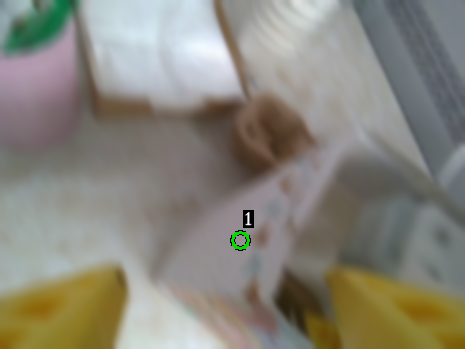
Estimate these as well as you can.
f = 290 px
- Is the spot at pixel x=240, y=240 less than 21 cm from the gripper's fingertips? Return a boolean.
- true
